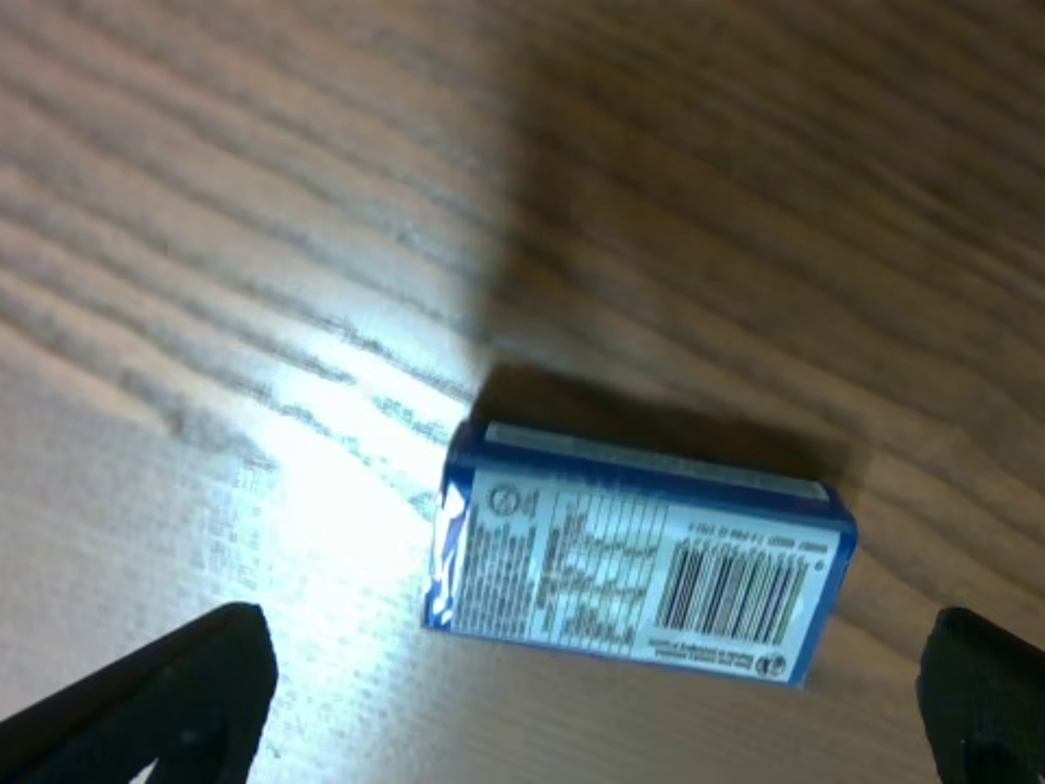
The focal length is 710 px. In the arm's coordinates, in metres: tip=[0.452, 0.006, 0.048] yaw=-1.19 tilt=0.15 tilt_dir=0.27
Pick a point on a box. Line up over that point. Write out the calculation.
Box: pixel (621, 554)
Where the gripper would land: (583, 524)
Error right in the picture: about 0.007 m
Error up in the picture: about -0.006 m
Picture right, in the arm's axes = (cos(yaw), sin(yaw)) = (cos(-1.19), sin(-1.19)) = (0.372, -0.928)
Picture up, in the arm's axes = (-sin(yaw), cos(yaw)) = (0.928, 0.372)
Move = error right * picture right + error up * picture up = 0.007 * (0.372, -0.928) + (-0.006) * (0.928, 0.372) = (-0.003, -0.009) m
New position = tip + move = (0.452, 0.006) + (-0.003, -0.009) = (0.449, -0.003) m
Distance to move = sqrt((-0.003)^2 + (-0.009)^2) = 0.009 m
Lined up to begin with (within 0.02 m)? 0.009 < 0.02, so yes
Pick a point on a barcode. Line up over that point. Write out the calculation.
Barcode: pixel (732, 586)
Where the gripper would land: (583, 524)
Error right in the picture: about 0.028 m
Error up in the picture: about -0.012 m
Picture right, in the arm's axes = (cos(yaw), sin(yaw)) = (cos(-1.19), sin(-1.19)) = (0.372, -0.928)
Picture up, in the arm's axes = (-sin(yaw), cos(yaw)) = (0.928, 0.372)
Move = error right * picture right + error up * picture up = 0.028 * (0.372, -0.928) + (-0.012) * (0.928, 0.372) = (-0.001, -0.030) m
New position = tip + move = (0.452, 0.006) + (-0.001, -0.030) = (0.451, -0.024) m
Distance to move = sqrt((-0.001)^2 + (-0.030)^2) = 0.030 m
Lined up to begin with (within 0.02 m)? 0.030 >= 0.02, so no
